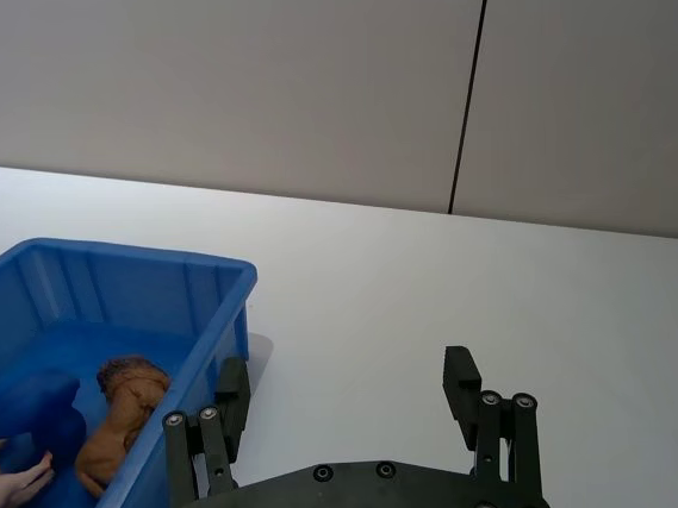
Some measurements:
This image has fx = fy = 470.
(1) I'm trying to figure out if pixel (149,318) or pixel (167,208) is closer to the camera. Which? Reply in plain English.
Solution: Weighing pixel (149,318) against pixel (167,208) for camera distance, the nearer is pixel (149,318).
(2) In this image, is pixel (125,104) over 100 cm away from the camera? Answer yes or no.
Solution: no
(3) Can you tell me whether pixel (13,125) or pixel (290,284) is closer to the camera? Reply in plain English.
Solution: Of the two, pixel (13,125) and pixel (290,284), the one nearest the camera is pixel (290,284).
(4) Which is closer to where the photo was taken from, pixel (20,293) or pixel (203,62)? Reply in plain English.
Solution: In the comparison between pixel (20,293) and pixel (203,62), the closer to the camera is pixel (20,293).
